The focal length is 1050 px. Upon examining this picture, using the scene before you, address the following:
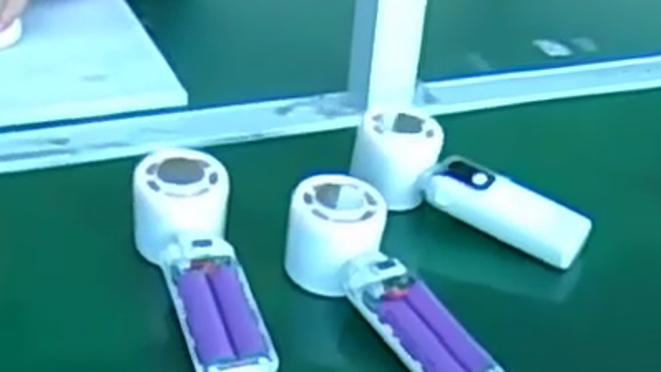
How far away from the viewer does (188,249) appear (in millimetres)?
609

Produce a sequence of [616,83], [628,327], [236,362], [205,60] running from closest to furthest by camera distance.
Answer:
[236,362]
[616,83]
[205,60]
[628,327]

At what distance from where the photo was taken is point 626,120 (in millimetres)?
1200

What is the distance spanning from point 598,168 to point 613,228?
0.07 m

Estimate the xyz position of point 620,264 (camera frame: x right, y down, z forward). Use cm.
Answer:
(34.2, 9.3, 123.6)

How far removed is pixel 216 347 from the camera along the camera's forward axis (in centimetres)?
56.3

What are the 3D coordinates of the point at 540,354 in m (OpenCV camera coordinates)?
(0.259, 0.208, 1.288)

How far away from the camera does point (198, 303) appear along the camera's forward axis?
58.3 cm

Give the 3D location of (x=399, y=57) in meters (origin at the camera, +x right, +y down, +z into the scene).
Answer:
(0.053, -0.098, 0.801)

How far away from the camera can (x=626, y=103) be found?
119.3 cm

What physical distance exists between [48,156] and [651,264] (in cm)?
75.0

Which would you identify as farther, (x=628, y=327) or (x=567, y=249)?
(x=628, y=327)

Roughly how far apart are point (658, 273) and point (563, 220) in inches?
22.28

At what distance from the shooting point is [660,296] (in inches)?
47.65

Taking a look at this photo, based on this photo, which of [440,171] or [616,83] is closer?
[440,171]

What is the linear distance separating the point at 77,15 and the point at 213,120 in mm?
210

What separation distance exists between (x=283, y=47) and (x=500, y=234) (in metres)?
0.49

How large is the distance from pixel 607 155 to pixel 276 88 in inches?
15.87

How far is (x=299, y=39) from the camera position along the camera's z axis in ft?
3.65

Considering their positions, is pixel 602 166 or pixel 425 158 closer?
pixel 425 158

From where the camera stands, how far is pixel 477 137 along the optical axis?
126.7 cm

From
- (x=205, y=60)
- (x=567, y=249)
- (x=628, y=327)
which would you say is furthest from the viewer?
(x=628, y=327)

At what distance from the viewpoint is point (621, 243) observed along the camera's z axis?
124.1 centimetres
